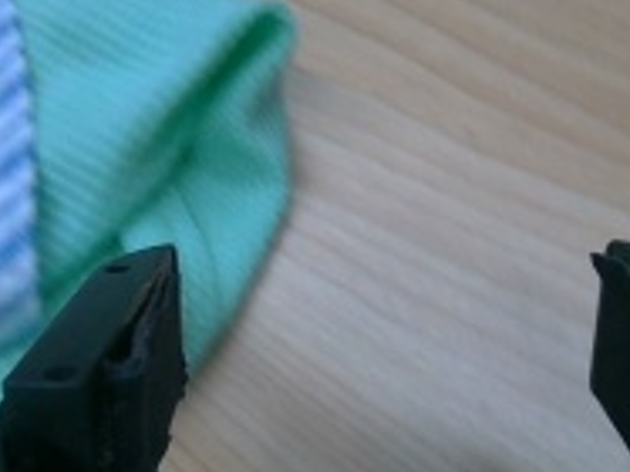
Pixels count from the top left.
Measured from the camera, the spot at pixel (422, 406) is 13.6 centimetres away.
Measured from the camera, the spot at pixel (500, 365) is 13.9 centimetres away.
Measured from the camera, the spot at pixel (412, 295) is 14.7 centimetres away.
